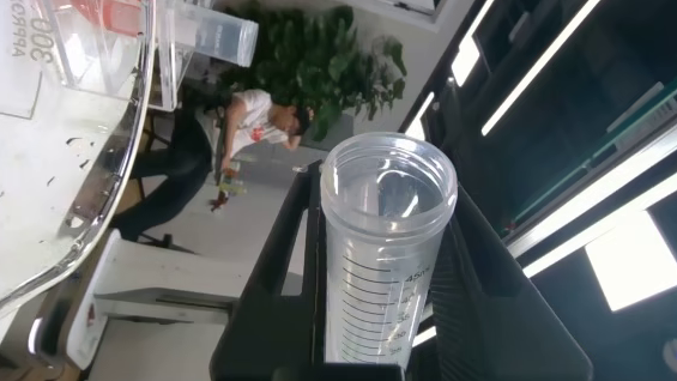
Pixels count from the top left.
### Check whether the spot at pixel (50, 301) lies at a greater depth than the spot at pixel (505, 191).
A) No B) Yes
A)

### Distance of the spot at pixel (269, 193) from the lens?
A) 2.46 metres B) 6.05 metres C) 9.50 metres D) 3.85 metres
D)

### Is it the case that the spot at pixel (612, 313) is closer to the camera than the spot at pixel (549, 261)?
A) Yes B) No
A)

### the depth at the spot at pixel (376, 100)?
A) 3.28 metres B) 1.93 metres
A)

### In this picture, how far from the camera is the spot at pixel (413, 10)?
A) 12.26 metres B) 25.48 metres C) 5.90 metres D) 2.84 metres
D)

### Calculate the distance from the spot at pixel (413, 10) to the spot at pixel (50, 301).
A) 0.70 metres B) 2.77 metres C) 0.35 metres D) 1.39 metres
B)

